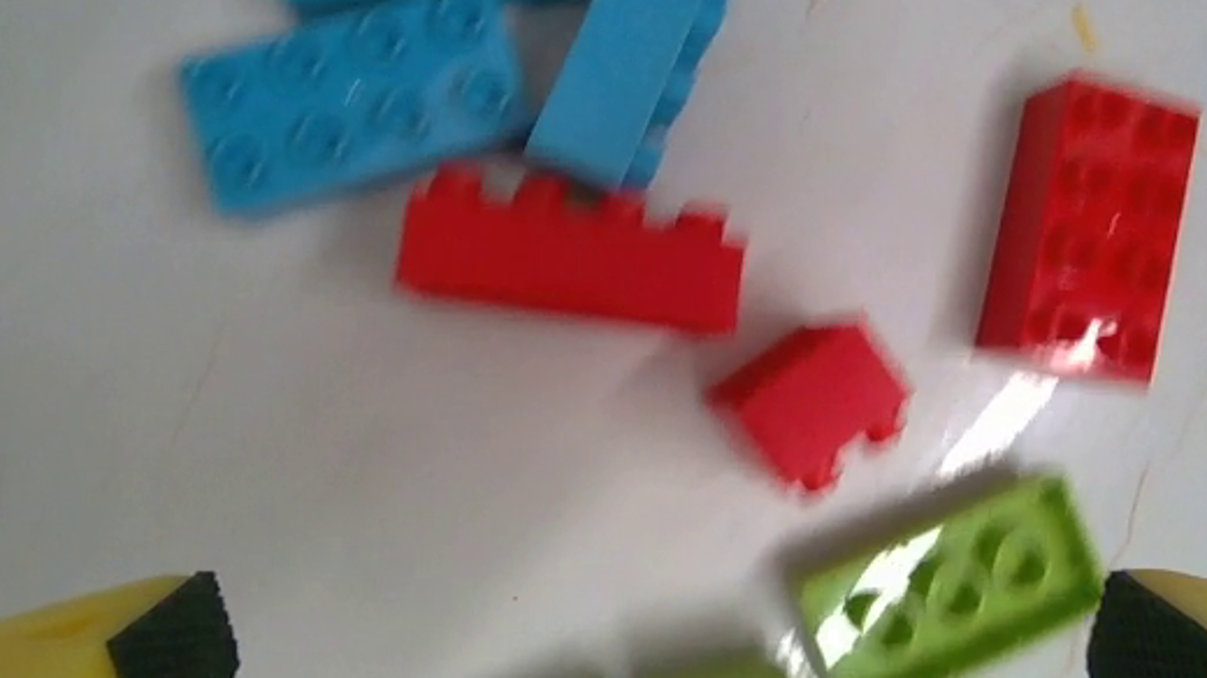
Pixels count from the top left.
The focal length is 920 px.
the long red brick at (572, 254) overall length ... 6.3 centimeters.
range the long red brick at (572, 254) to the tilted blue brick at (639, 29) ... 4.5 centimeters.
